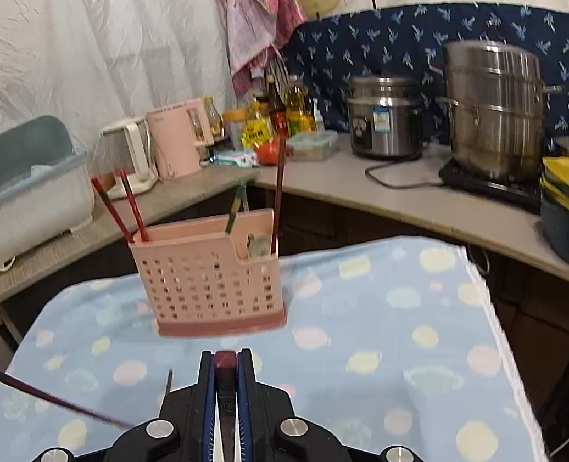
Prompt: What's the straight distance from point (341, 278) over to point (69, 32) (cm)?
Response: 104.1cm

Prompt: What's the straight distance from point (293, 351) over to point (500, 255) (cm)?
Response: 51.5cm

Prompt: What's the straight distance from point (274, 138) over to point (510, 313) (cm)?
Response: 90.3cm

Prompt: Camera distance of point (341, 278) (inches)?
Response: 20.3in

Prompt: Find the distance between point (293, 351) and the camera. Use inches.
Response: 15.8in

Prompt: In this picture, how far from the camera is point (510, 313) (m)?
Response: 0.684m

